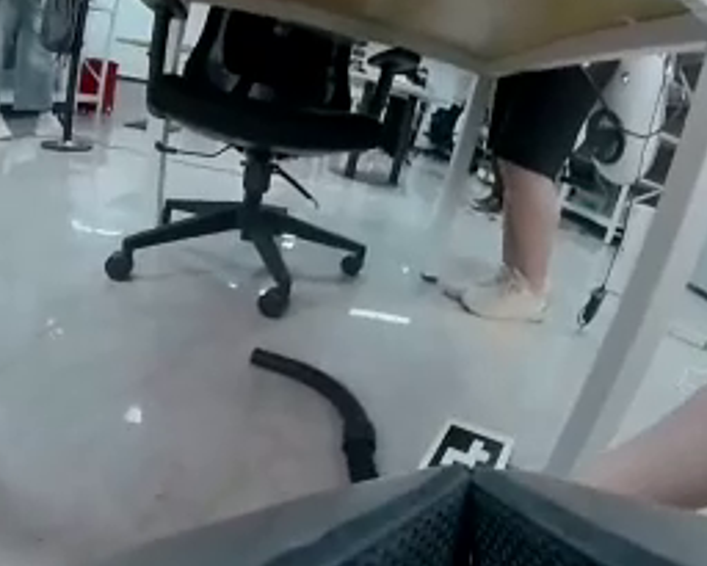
| pixel (454,316) distance to camera | 110.1 centimeters. |
| pixel (260,302) camera depth | 92.8 centimeters. |
| camera range to pixel (501,365) | 89.3 centimeters. |
| depth separation pixel (628,390) to pixel (562,17) | 8.7 centimeters. |
| direct distance pixel (164,451)–pixel (628,390) | 61.9 centimeters. |
| estimated 3D distance, pixel (454,316) to pixel (227,512) | 77.2 centimeters. |
